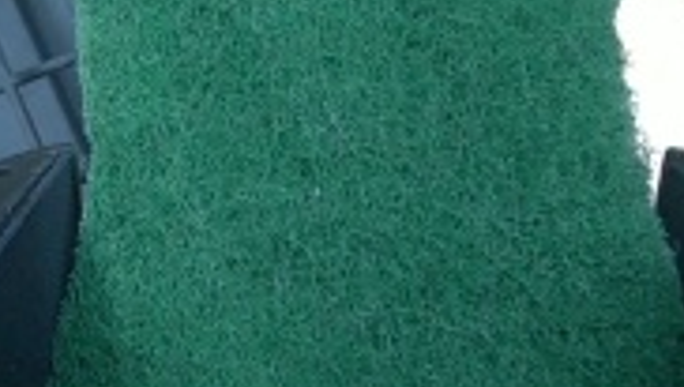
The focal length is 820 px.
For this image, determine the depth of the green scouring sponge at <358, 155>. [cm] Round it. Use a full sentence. Along the camera's viewing axis, the green scouring sponge at <358, 155> is 9 centimetres out.
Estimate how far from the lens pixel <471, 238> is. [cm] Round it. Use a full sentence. The camera is separated from pixel <471, 238> by 9 centimetres.
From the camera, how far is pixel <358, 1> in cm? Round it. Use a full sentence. Pixel <358, 1> sits 9 centimetres from the camera.
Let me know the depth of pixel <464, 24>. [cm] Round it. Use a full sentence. Measured from the camera, pixel <464, 24> is 9 centimetres away.
